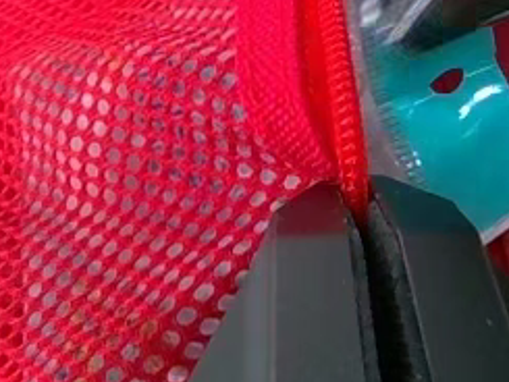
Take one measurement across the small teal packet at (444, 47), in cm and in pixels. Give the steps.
Actual span ≈ 1.8 cm
Opposite edges: (360, 75), (493, 31)
Span in pixels = √((493 - 360)² + (75 - 31)²) = 140 px
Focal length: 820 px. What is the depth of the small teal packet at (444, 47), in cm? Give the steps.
Distance = focal length × actual span / span in pixels = 820 × 1.8 / 140 = 10.5 cm
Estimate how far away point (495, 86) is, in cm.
10.2
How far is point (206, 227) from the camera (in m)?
0.113
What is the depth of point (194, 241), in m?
0.113
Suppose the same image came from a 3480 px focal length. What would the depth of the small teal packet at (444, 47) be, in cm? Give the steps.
Distance = focal length × actual span / span in pixels = 3480 × 1.8 / 140 = 44.7 cm
